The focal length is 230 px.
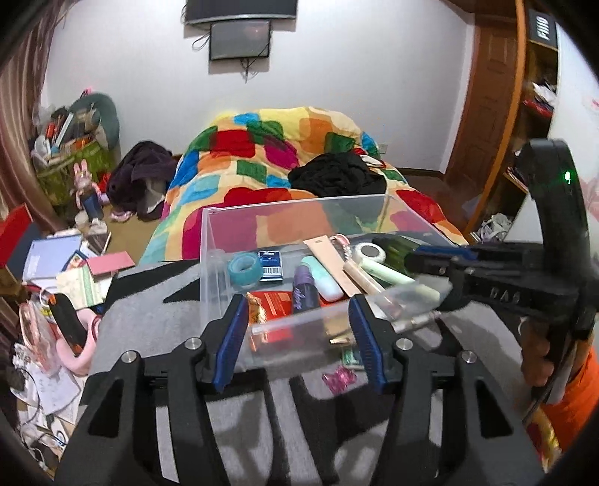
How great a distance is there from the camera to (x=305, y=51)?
1212 millimetres

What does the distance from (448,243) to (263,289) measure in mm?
219

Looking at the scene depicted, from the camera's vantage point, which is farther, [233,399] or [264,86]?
[264,86]

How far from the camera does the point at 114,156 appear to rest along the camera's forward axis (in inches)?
50.26

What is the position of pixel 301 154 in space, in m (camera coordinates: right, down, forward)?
(0.004, -0.329, 0.836)

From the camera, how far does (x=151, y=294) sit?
8.81 inches

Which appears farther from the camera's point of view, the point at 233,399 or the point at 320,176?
the point at 320,176

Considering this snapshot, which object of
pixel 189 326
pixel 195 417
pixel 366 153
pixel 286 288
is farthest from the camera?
pixel 366 153

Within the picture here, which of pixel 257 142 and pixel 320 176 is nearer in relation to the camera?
pixel 320 176

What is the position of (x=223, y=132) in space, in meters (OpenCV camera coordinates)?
(-0.272, -0.384, 0.720)

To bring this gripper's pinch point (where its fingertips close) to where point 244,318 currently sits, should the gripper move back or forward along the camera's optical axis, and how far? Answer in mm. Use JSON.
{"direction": "back", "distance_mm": 23}

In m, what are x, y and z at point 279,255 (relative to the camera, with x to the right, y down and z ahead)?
(-0.026, 0.018, 0.286)

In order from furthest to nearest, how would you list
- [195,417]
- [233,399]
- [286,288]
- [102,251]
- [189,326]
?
1. [102,251]
2. [286,288]
3. [189,326]
4. [233,399]
5. [195,417]

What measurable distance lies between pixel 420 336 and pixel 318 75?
1.752 meters

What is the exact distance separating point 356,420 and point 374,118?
2042 mm

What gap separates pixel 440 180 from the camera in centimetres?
215.6

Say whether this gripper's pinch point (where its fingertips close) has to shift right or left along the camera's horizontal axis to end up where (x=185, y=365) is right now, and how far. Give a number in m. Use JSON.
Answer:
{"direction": "left", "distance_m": 0.038}

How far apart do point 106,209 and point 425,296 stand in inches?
47.34

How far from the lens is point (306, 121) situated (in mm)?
809

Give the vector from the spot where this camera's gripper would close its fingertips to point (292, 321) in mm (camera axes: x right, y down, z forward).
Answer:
(-5, 16, 7)

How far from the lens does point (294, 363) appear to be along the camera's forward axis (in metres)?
0.183

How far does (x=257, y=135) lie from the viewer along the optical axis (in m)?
0.757

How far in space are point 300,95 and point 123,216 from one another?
1412 mm

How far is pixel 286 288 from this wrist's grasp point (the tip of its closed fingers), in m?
0.129

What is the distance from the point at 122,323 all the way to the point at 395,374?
0.261m

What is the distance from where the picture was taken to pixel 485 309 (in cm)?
23.1

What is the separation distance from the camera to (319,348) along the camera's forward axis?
0.604 ft
